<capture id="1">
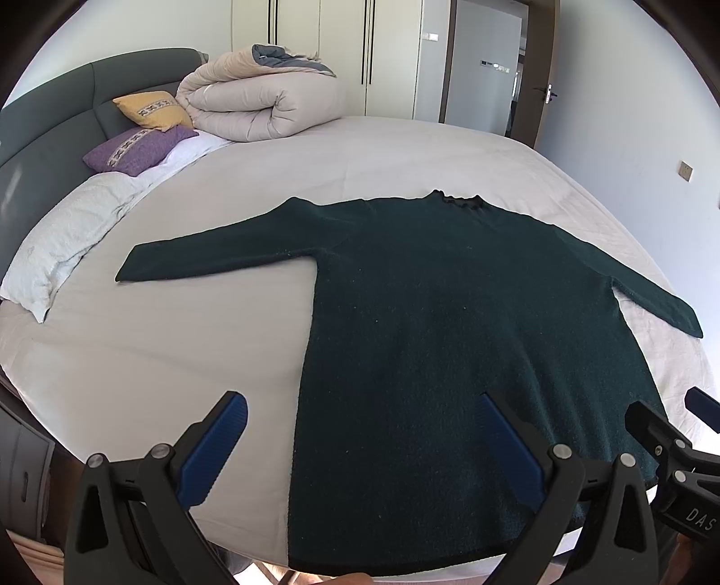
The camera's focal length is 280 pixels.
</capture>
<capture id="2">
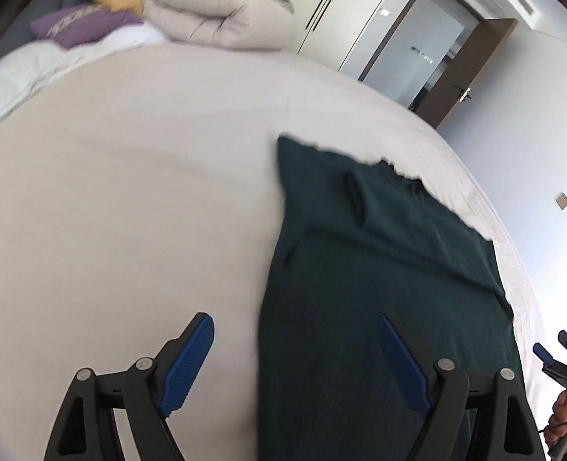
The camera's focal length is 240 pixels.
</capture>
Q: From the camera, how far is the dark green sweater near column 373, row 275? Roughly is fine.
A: 21 centimeters
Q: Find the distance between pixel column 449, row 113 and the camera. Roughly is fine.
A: 170 centimeters
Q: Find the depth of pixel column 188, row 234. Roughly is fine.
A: 18 centimeters
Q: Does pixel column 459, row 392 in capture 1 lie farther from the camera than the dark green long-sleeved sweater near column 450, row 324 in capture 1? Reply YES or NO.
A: NO
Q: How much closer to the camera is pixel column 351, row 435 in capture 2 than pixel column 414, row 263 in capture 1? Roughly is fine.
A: 24 centimeters
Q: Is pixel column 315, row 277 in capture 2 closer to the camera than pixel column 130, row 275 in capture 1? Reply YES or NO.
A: YES
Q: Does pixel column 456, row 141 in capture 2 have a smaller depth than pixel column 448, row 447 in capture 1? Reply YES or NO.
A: NO
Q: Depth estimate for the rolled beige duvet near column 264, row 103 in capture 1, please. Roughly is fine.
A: 79 centimeters
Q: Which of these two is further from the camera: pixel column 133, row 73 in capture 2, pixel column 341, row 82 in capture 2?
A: pixel column 341, row 82 in capture 2
